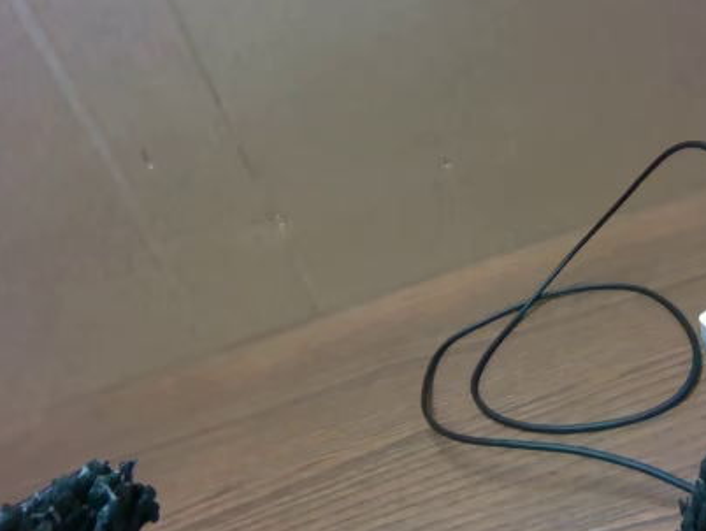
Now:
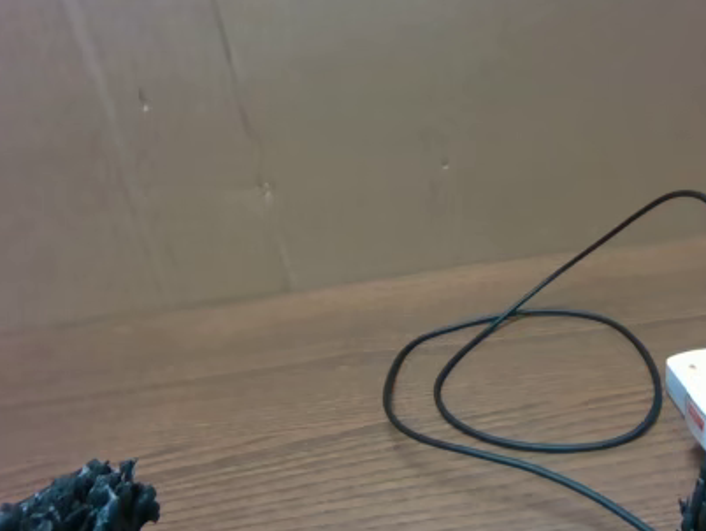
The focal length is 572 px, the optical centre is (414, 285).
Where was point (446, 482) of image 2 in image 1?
[496, 478]
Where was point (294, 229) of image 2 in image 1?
[311, 254]
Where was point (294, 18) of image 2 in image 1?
[272, 51]
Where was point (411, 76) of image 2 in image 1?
[396, 83]
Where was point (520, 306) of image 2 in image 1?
[545, 289]
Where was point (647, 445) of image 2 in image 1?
[693, 407]
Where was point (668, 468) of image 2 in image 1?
out of view
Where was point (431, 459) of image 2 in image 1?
[477, 457]
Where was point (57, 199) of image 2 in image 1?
[85, 268]
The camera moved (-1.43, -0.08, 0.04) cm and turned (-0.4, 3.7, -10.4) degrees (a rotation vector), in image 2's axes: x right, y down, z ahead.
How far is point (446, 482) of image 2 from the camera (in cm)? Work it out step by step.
Same point in image 1: (496, 478)
Lens distortion: small
With the camera's turn undone = (496, 478) rotated by (0.4, -3.7, 10.4) degrees = (423, 481)
Parallax in x = 423 − 446 = -23 px
Pixels from centre = 423 − 414 = 9 px
Depth = (focal length × move right − pixels from centre × move ahead) ÷ parallax = (572 × (-1.43) − 9 × 0.04) ÷ (-23) = (-817.96 − 0.36) ÷ (-23) = -818.32 ÷ (-23) = 35.6 cm
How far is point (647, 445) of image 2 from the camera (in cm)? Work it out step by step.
Same point in image 1: (693, 407)
Lens distortion: small
With the camera's turn undone = (693, 407) rotated by (0.4, -3.7, 10.4) degrees = (623, 443)
Parallax in x = 623 − 647 = -24 px
Pixels from centre = 623 − 414 = 209 px
Depth = (focal length × move right − pixels from centre × move ahead) ÷ parallax = (572 × (-1.43) − 209 × 0.04) ÷ (-24) = (-817.96 − 8.36) ÷ (-24) = -826.32 ÷ (-24) = 34.4 cm
